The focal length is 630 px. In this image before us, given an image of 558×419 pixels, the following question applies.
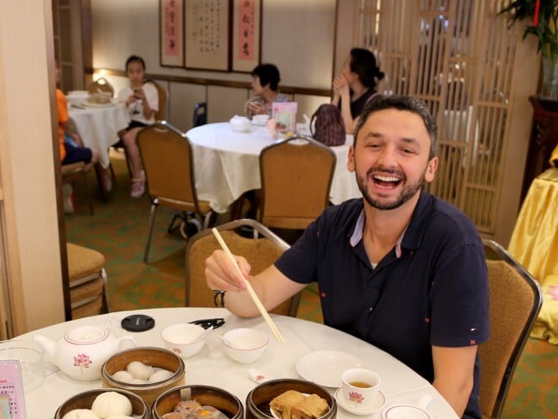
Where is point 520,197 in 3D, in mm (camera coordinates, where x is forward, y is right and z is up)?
(4748, 1831, 93)

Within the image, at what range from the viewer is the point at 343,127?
4.10 metres

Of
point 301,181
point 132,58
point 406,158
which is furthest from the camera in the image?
point 132,58

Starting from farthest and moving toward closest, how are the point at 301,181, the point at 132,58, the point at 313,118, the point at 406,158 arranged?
1. the point at 132,58
2. the point at 313,118
3. the point at 301,181
4. the point at 406,158

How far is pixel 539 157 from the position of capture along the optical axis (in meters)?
4.46

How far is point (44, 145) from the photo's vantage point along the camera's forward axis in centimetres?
202

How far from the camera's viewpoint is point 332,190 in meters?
3.91

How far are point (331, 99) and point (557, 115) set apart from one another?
2.21 meters

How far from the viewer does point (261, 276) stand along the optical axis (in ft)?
5.99

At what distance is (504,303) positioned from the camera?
1799mm

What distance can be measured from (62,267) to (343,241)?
1.02m

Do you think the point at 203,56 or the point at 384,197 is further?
the point at 203,56

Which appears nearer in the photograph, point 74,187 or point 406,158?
point 406,158

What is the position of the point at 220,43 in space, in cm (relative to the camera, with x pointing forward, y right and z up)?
(676, -62, 176)

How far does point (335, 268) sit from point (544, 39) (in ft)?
10.7

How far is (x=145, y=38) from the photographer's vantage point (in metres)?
7.46

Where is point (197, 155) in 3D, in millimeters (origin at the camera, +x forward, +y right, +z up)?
(4070, -521, 347)

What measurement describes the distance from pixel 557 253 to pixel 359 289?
2.45 metres

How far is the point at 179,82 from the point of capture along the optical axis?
7.20m

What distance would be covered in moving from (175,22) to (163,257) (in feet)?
12.2

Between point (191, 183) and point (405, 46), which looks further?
point (405, 46)

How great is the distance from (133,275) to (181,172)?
2.35 feet

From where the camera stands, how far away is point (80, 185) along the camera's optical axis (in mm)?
6118
